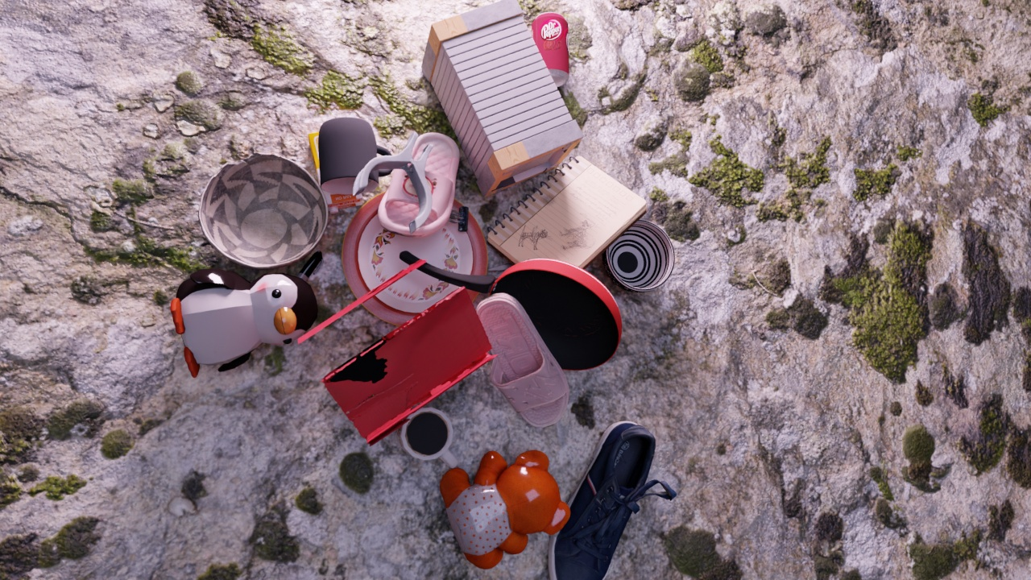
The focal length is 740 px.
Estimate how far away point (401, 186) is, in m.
1.123
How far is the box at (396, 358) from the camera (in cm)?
99.8
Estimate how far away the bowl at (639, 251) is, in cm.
123.5
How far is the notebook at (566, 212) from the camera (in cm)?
120.5
